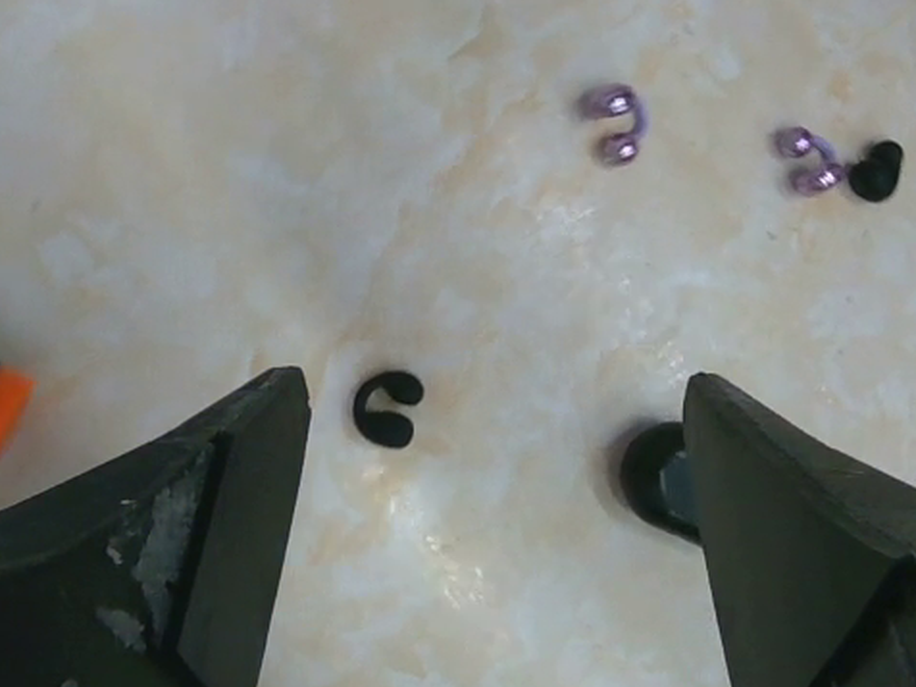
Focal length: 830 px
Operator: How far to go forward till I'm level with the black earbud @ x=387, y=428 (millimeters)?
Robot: 65 millimetres
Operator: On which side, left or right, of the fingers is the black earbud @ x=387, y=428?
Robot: left
